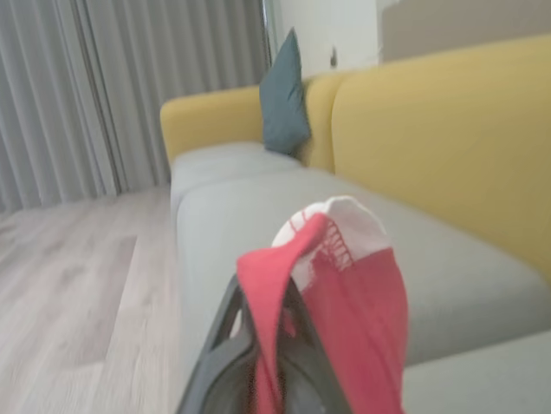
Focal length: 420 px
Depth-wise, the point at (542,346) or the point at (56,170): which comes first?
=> The point at (542,346)
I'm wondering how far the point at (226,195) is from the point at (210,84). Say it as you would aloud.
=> Eight feet
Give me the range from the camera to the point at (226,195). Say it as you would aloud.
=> Four feet
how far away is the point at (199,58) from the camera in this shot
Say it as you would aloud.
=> Twelve feet
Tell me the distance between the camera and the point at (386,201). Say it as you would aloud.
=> Four feet
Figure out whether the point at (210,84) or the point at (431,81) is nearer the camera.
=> The point at (431,81)
